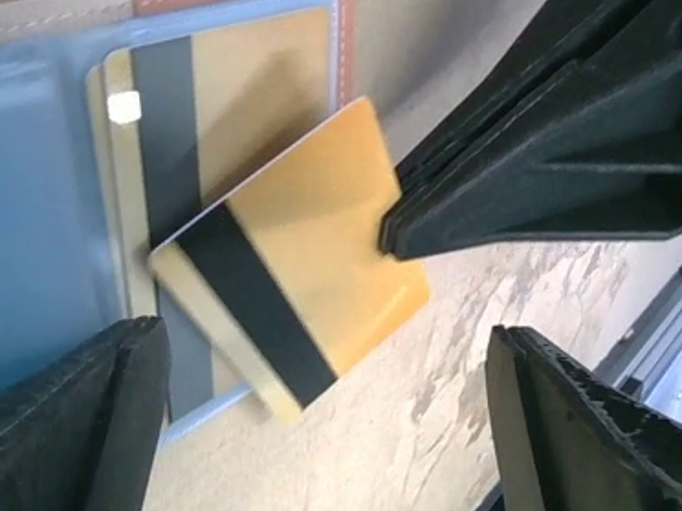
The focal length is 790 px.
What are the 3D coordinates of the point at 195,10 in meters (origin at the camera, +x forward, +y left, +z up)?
(0.145, 0.027, 0.046)

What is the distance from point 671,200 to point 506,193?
4.9 cm

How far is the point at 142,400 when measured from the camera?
0.443 ft

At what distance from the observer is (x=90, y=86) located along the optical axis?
0.437 feet

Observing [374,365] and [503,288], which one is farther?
[503,288]

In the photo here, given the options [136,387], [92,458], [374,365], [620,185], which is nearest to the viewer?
[92,458]

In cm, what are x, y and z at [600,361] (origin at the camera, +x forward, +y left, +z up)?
(51.4, -16.9, -6.9)

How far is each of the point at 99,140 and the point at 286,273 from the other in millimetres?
56

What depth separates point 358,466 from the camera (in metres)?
0.276

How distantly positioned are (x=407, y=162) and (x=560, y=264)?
21.5cm

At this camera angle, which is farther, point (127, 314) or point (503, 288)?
point (503, 288)

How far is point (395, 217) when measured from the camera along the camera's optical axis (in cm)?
18.5

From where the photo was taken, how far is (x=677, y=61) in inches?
6.29

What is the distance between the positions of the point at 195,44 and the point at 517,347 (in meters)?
0.078

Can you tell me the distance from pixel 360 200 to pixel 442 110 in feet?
0.247

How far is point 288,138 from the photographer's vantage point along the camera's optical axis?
171mm

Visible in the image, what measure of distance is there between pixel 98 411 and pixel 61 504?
0.051 feet

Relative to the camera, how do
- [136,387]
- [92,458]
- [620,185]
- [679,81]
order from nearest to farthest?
[92,458]
[136,387]
[679,81]
[620,185]

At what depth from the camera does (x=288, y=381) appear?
19.8 cm

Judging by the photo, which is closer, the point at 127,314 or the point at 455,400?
the point at 127,314

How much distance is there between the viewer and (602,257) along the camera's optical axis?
0.435 m

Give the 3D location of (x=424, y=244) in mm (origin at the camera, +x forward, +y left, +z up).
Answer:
(189, -20, 3)

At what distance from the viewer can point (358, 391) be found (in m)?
0.258
